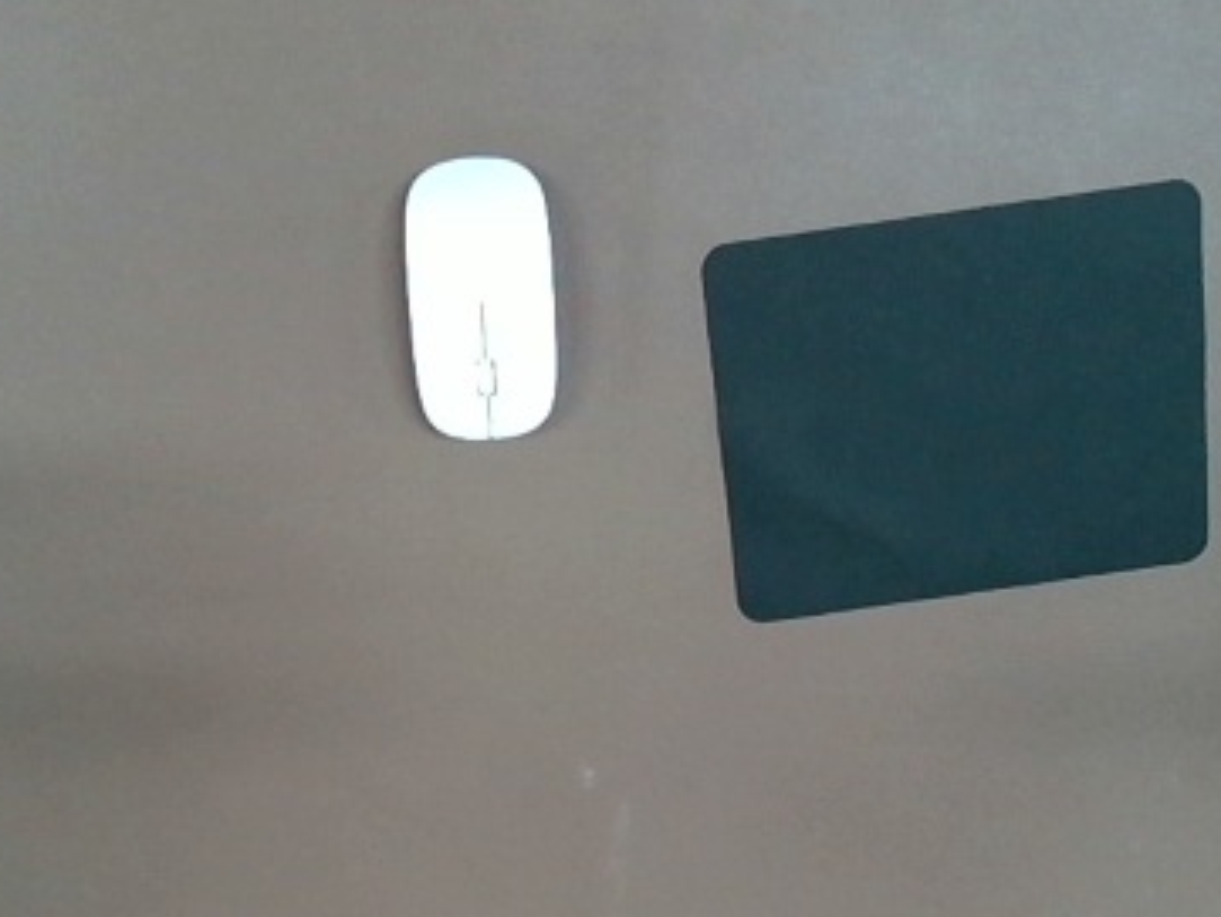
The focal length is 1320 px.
Width-wise, the mouse comes in at 2.3 inches.
The actual length of the mouse is close to 4.4 inches.
Looking through the camera, the mouse is about 20.5 inches away.
